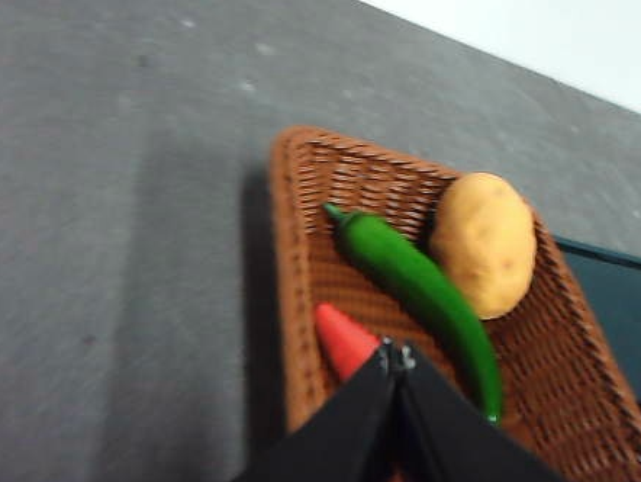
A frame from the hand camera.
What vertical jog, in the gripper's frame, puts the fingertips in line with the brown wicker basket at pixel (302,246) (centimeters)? 4.6 centimeters down
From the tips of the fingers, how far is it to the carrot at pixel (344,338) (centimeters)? approximately 20.1 centimeters
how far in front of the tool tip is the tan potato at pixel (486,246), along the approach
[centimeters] approximately 24.5 centimeters
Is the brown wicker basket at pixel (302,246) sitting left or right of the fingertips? left
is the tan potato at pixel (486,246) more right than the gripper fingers yes
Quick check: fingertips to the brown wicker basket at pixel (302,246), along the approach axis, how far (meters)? approximately 0.178 meters
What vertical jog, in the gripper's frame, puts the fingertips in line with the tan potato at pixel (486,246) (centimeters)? 7.3 centimeters down
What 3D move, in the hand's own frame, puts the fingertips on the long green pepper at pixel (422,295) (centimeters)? 1.5 centimeters to the right, 9.7 centimeters down, 22.9 centimeters forward
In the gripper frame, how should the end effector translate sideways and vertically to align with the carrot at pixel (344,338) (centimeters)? 2.6 centimeters to the left, 9.5 centimeters down
